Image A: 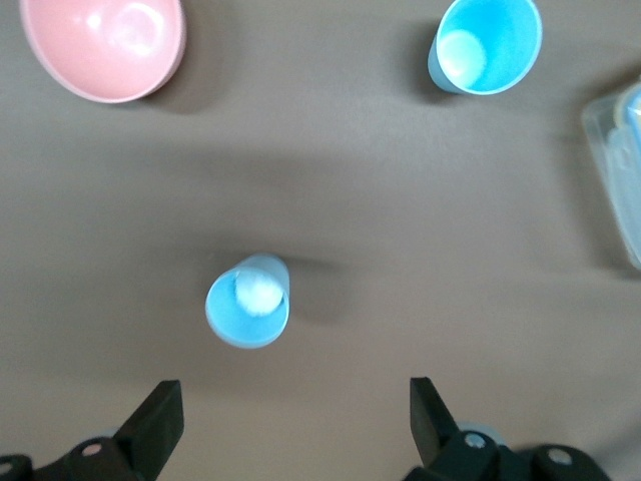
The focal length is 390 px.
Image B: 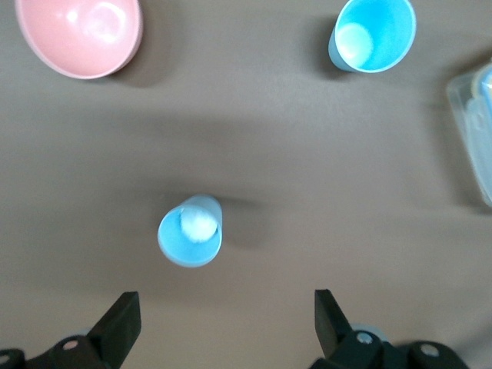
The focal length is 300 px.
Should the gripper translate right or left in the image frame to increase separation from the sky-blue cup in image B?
left

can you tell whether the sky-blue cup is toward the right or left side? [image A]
right

